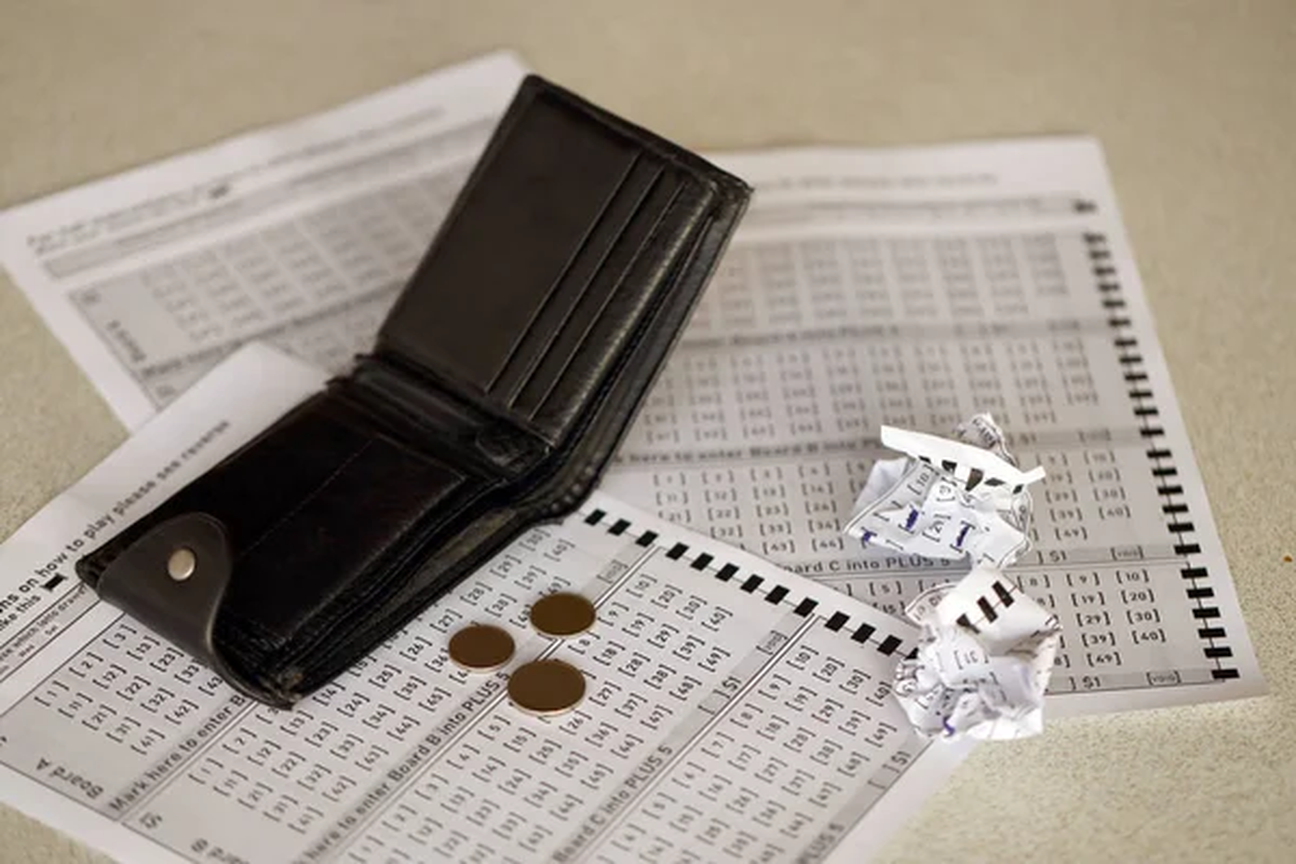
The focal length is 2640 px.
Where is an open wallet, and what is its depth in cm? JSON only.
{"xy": [439, 407], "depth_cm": 70.4}
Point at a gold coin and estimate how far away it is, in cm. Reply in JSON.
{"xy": [547, 687], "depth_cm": 65.2}
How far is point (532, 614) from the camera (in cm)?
67.0
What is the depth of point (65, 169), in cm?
80.5
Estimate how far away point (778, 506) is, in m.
0.71
